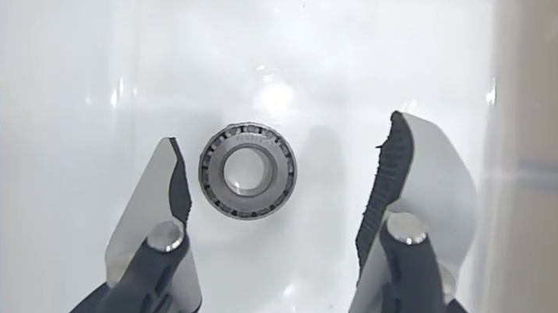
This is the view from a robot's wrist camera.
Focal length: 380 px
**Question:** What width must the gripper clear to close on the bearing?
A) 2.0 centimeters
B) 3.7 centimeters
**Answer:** B)

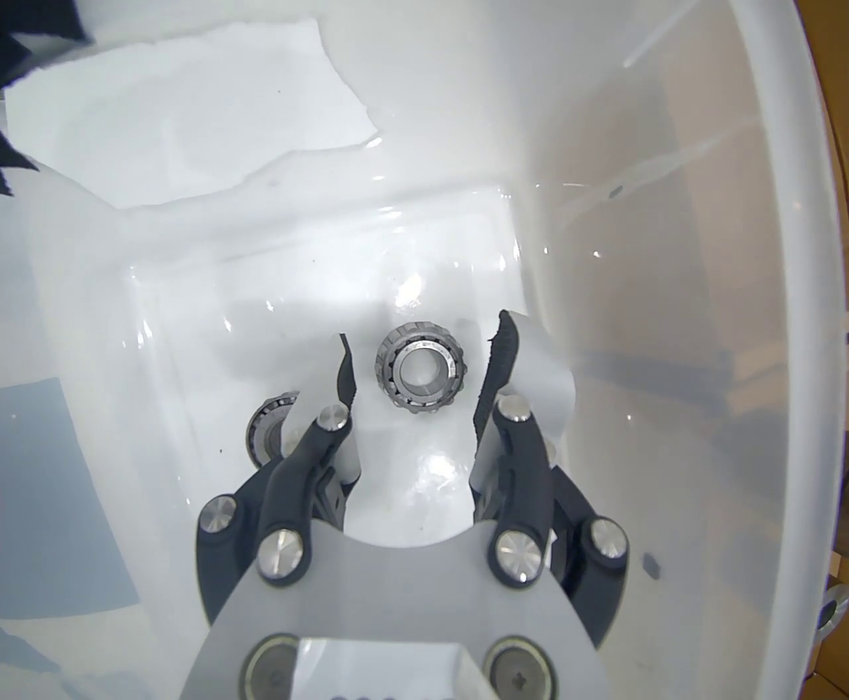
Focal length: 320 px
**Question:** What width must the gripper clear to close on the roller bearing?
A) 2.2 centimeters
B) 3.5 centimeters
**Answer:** B)

